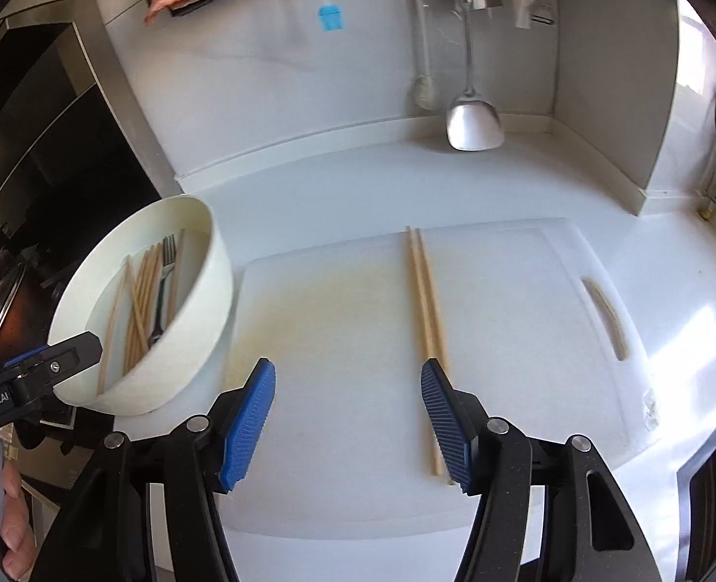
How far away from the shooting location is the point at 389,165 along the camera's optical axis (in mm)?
424

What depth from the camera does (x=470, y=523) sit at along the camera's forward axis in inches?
5.83

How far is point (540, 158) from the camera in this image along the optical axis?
1.319 feet

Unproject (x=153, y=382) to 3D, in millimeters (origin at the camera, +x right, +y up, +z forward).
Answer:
(-171, -76, 201)

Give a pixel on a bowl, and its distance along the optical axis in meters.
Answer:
(218,289), 0.260 meters

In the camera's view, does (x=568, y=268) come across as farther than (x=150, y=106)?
No

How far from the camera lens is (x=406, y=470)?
17.9cm

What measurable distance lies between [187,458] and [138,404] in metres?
0.223

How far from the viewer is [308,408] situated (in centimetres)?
21.8

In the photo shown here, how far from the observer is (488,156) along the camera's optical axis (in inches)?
16.23

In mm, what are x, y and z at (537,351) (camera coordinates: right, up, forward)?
(149, -49, 213)

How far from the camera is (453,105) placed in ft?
1.234

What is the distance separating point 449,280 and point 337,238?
0.136 metres

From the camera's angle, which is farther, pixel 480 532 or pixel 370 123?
pixel 370 123

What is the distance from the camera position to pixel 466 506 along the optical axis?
0.156 metres

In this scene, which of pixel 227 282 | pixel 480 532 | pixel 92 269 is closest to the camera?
pixel 480 532

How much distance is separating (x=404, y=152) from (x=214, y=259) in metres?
0.341

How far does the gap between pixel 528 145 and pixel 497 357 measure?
0.431m
